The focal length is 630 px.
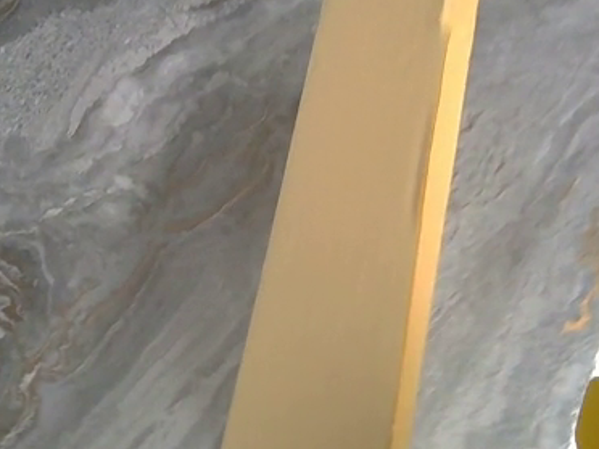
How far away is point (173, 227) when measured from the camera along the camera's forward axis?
25.6 cm

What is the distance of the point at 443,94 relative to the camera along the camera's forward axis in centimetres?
13.5

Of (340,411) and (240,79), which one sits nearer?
(340,411)

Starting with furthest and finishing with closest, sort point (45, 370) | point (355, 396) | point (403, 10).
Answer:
point (45, 370) → point (403, 10) → point (355, 396)

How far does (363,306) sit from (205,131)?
6.15 inches

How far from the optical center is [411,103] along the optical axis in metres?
0.138

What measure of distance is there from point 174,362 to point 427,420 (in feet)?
0.315

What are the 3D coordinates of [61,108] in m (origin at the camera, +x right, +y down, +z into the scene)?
(-0.105, -0.051, 0.269)

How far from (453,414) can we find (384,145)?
0.138 metres

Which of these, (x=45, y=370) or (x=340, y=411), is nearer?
(x=340, y=411)

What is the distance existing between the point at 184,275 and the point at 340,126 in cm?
12.4

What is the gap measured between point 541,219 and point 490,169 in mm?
28

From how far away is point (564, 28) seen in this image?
283mm

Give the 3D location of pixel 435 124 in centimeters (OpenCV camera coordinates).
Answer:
(2.8, -2.1, 13.3)

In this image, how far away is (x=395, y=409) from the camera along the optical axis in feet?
0.397

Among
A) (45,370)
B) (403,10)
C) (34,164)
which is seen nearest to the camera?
(403,10)

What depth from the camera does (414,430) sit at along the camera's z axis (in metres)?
0.239

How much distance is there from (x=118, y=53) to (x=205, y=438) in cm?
16.7

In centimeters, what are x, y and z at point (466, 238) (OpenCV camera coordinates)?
(6.6, 0.5, 25.7)

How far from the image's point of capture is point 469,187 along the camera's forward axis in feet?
0.864

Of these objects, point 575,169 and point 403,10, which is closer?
point 403,10

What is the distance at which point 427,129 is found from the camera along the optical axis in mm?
134

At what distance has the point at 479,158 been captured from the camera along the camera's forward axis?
26.6 cm
